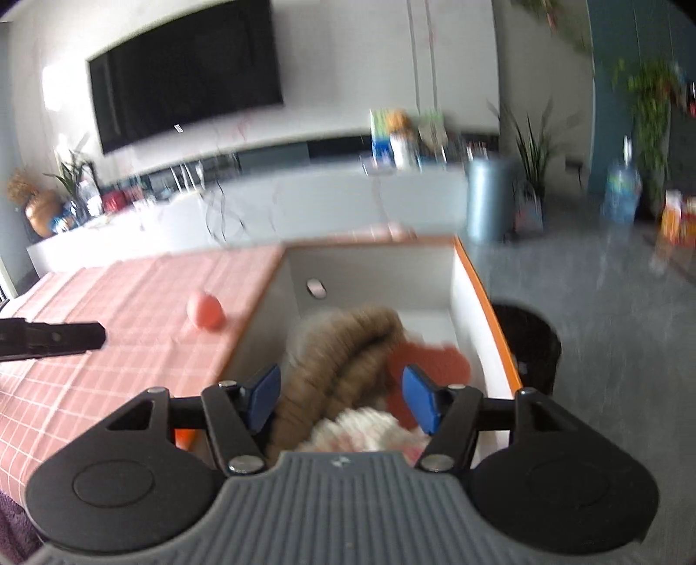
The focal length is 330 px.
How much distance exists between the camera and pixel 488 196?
1.29m

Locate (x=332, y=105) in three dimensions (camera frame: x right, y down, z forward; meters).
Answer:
(-0.055, -0.964, 1.486)

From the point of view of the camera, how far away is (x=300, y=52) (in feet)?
4.32

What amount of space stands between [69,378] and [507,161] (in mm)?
1606

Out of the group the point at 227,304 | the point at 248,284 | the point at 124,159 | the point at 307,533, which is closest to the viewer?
the point at 307,533

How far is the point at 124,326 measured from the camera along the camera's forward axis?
0.46m

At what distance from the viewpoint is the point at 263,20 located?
3.678ft

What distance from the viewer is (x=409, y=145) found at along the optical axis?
1.45 meters

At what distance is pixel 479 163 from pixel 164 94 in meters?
1.63

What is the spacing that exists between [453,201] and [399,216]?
281 millimetres

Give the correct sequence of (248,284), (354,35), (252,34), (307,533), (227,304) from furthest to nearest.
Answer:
(354,35) → (252,34) → (248,284) → (227,304) → (307,533)

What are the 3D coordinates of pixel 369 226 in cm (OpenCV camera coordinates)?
(12.8, -33.1, 160.3)

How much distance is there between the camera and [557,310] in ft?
3.22

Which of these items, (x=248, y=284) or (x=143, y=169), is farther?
(x=143, y=169)

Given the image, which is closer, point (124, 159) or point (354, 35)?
point (354, 35)

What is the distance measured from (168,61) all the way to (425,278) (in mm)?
1773

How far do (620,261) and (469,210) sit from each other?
2.767 feet

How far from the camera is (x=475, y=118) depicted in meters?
1.48

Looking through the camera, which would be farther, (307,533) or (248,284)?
(248,284)

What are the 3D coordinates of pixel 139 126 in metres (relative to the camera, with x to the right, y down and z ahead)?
(-1.153, -0.942, 1.399)

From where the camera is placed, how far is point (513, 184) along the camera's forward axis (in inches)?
48.99

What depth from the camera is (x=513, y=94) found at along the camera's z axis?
54.52 inches

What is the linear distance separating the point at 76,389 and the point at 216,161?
1.59m
